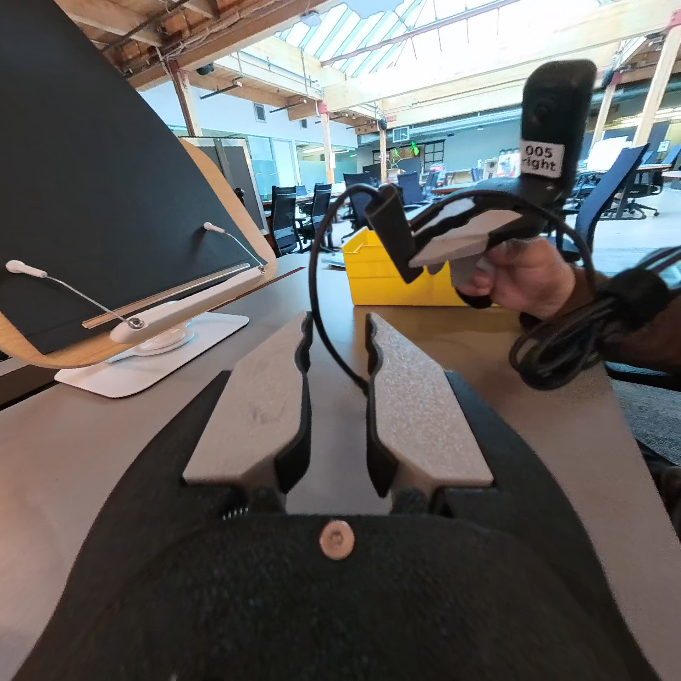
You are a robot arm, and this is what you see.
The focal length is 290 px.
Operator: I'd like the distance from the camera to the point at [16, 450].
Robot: 265 millimetres
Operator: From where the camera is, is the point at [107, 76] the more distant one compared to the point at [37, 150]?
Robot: Yes
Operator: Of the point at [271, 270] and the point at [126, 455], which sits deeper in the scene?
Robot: The point at [271, 270]
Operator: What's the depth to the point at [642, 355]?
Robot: 292 millimetres
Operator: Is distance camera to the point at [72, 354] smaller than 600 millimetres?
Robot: Yes
